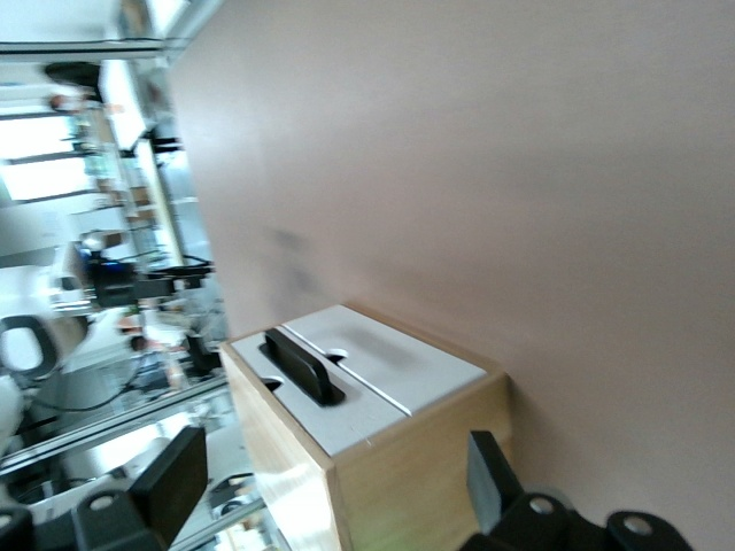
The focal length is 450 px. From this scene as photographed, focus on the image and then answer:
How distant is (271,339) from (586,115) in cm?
41.4

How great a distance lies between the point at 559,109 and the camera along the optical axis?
318 millimetres

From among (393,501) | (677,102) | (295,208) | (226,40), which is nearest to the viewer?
(677,102)

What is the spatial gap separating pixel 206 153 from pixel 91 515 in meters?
1.292

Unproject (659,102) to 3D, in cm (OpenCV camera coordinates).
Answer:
(17.2, -10.4, 26.2)

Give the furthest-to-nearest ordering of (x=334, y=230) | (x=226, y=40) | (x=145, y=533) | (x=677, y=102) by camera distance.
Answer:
1. (x=226, y=40)
2. (x=334, y=230)
3. (x=677, y=102)
4. (x=145, y=533)

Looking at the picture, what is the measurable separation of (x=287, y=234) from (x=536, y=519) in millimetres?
806

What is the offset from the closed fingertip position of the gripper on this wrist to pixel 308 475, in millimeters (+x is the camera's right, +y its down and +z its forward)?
(-43, 111, 218)

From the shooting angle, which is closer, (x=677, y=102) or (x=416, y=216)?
(x=677, y=102)

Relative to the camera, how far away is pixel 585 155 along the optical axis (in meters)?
0.311

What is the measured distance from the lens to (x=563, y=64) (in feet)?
1.003

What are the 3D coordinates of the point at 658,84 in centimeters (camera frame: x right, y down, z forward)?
(17.0, -11.4, 26.0)

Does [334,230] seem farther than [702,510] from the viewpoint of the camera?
Yes

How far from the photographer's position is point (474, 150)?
1.302ft

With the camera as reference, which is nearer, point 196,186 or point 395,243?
point 395,243

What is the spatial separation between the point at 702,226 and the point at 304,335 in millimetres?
457

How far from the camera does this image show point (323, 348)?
55.1 cm

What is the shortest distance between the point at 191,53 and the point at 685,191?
1.173 m

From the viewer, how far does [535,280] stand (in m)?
0.380

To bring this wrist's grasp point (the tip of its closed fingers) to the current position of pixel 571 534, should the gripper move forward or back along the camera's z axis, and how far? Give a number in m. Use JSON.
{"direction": "back", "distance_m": 0.066}

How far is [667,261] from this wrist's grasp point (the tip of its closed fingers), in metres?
0.246

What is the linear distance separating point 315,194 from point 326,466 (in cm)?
46.2

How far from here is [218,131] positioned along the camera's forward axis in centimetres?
108.7

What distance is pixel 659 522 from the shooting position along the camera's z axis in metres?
0.095

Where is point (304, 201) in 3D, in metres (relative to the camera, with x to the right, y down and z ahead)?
(-0.111, -0.129, 0.755)

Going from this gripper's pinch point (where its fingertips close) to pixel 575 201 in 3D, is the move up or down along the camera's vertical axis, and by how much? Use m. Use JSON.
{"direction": "up", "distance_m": 0.116}

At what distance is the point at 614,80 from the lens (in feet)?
0.917
